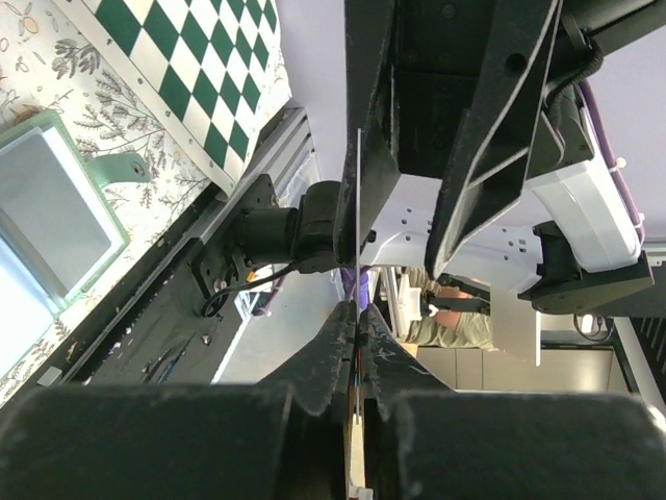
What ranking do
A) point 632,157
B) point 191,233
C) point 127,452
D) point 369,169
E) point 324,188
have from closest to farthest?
point 127,452, point 369,169, point 191,233, point 324,188, point 632,157

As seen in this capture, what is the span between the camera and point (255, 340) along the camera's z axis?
0.547m

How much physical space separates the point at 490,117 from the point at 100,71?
300 mm

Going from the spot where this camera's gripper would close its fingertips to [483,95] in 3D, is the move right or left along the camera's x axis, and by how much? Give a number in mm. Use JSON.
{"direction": "right", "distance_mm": 45}

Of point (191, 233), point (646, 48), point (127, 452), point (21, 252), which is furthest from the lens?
point (646, 48)

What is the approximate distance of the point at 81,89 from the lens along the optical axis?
318 mm

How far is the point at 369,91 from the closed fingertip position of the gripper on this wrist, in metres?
0.082

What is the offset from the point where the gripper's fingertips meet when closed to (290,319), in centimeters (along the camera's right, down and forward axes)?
(-6.8, 8.0, 50.7)

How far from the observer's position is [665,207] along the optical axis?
2.309 feet

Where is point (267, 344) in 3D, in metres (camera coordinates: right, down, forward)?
(-0.082, 0.120, 0.576)

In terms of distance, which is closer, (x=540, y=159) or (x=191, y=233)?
(x=540, y=159)

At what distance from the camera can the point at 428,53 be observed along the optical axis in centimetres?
18.3

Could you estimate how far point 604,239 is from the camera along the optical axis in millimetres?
387

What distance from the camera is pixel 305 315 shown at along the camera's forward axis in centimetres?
71.3

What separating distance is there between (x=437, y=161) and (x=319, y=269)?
0.917 feet

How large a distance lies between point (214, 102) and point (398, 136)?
1.088 ft

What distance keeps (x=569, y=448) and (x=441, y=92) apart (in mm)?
184

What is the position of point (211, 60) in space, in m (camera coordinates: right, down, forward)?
(-0.126, -0.198, 0.477)

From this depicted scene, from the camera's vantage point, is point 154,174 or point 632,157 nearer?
point 154,174

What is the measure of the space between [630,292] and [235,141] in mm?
448

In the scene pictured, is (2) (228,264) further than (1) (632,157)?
No

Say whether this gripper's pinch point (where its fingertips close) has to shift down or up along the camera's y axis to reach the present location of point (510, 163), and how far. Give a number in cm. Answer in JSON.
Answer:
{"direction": "up", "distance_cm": 5.6}

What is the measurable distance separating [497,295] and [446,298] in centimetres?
35.1

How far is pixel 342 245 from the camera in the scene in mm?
168

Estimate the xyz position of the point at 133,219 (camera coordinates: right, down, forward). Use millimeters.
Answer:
(-156, -24, 362)

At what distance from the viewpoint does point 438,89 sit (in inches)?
7.53

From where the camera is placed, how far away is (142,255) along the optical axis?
0.370 m
